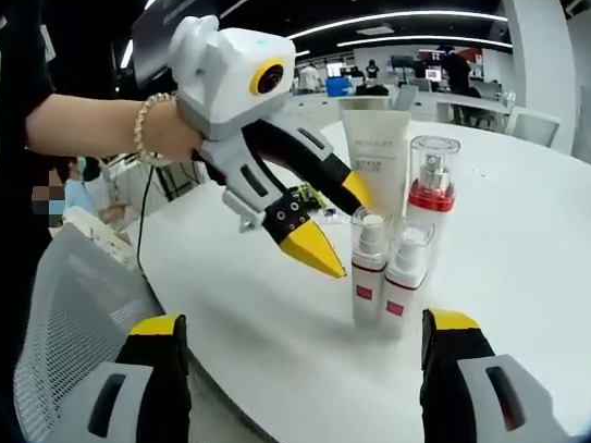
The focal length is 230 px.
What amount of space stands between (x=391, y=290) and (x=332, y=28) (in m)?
6.07

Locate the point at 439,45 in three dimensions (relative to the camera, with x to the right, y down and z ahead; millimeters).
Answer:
(3156, -3904, 3201)

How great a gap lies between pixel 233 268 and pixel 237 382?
0.18m

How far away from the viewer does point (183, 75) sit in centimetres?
10.7

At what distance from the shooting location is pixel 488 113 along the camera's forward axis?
189.1cm

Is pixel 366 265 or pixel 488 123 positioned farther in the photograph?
pixel 488 123

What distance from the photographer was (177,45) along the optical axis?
0.298 feet

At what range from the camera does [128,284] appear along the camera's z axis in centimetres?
28.9

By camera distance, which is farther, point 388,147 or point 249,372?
point 249,372

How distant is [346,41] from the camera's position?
13.604ft

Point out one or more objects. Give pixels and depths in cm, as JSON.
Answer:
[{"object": "red-collared pump bottle", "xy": [432, 176], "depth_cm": 14.7}]

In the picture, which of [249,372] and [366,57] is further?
[366,57]

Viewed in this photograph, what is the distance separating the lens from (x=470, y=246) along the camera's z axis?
25.5cm

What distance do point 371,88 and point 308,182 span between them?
106.06 inches

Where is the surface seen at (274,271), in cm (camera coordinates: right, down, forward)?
(-2.8, 6.8, 30.7)

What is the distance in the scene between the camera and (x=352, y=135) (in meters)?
0.18

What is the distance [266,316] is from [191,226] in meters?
0.30

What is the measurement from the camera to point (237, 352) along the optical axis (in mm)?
211
